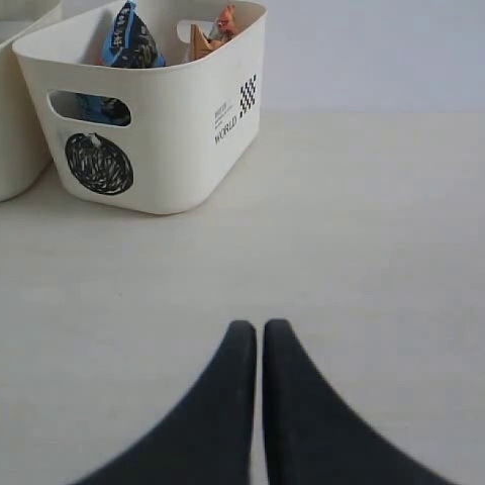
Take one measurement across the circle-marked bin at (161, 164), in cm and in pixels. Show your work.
True span ~ 23.0 cm
Edge pixels: (36, 107), (259, 107)
Apparent span = 259 - 36 = 223 px
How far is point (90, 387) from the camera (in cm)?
31.6
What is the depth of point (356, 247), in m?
0.430
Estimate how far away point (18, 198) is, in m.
0.494
